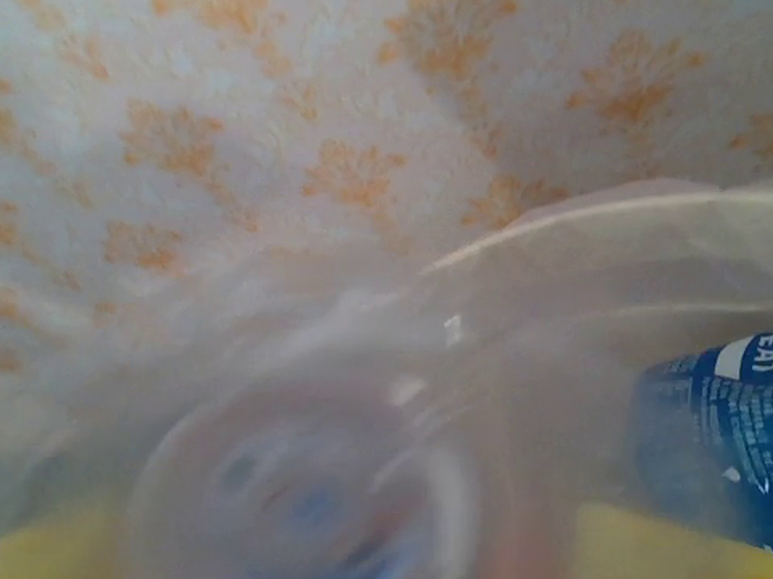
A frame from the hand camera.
**In 3D, how far are the fingertips from the bottle at pixel <749, 422> (mm)?**
115 millimetres

